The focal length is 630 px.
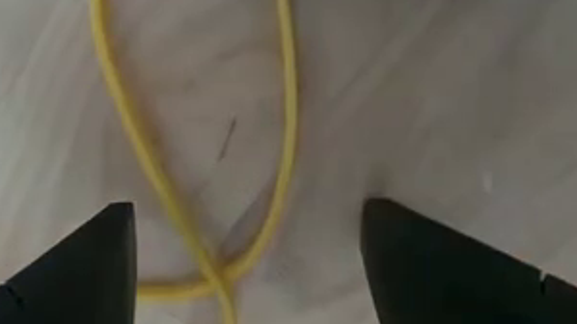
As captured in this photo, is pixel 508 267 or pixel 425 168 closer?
pixel 508 267

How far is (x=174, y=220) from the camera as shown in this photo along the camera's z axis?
105 mm

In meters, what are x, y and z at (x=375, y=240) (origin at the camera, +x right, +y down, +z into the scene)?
(0.013, 0.012, 0.105)

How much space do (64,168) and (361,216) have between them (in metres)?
0.05

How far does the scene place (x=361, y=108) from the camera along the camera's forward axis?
10.0cm

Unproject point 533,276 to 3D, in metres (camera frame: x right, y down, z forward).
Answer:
(0.028, 0.013, 0.080)

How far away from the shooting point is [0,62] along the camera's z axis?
9.3cm

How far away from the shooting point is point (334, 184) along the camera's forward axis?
4.15 inches

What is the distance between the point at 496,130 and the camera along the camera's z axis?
102mm

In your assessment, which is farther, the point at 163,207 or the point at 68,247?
the point at 163,207

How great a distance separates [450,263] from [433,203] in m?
0.03

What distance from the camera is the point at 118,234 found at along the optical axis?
0.09 metres

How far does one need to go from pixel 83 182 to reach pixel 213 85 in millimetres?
28

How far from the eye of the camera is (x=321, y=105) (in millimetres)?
99

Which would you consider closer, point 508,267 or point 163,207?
point 508,267

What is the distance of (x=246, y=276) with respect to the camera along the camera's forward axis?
11.3 centimetres

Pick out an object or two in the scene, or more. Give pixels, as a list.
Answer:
- yellow band (193,124)
